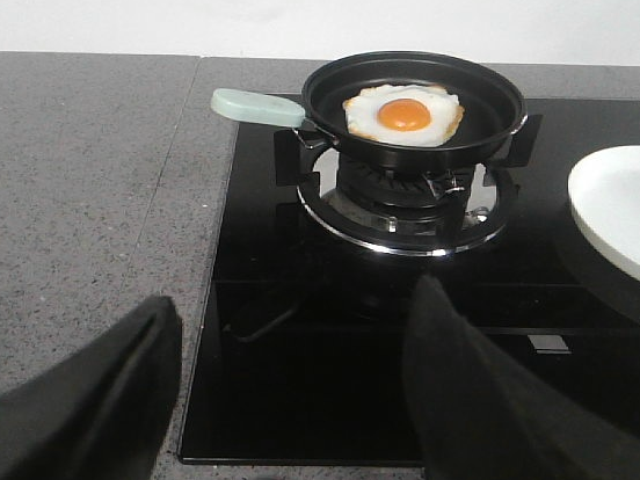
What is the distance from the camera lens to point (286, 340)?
0.36 metres

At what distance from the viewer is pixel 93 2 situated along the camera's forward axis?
64.4cm

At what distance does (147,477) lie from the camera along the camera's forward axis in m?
0.10

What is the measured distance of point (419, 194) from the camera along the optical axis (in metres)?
0.42

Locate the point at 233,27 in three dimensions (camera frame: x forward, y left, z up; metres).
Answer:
(0.667, 0.103, 0.254)

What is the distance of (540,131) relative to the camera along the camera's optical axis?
566mm

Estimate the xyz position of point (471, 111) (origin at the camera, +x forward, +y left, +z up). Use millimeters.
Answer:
(453, -120, 102)

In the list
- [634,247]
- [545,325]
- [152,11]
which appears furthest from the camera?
[152,11]

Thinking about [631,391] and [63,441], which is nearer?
[63,441]

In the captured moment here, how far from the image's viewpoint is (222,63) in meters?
0.68

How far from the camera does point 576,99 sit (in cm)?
62.6

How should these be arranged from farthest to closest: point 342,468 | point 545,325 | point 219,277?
point 219,277, point 545,325, point 342,468

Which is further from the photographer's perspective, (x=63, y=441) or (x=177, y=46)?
(x=177, y=46)

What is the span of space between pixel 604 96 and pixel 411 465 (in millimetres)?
507

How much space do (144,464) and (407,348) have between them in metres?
0.06

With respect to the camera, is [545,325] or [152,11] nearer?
[545,325]

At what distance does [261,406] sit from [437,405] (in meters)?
0.23

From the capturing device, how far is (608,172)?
0.49 meters

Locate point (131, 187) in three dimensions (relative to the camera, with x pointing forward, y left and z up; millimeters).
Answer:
(480, 160, 45)

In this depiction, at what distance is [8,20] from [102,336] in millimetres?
706

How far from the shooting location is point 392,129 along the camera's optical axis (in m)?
0.41

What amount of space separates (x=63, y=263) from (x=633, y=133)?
535 millimetres

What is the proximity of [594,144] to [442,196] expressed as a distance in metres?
0.25
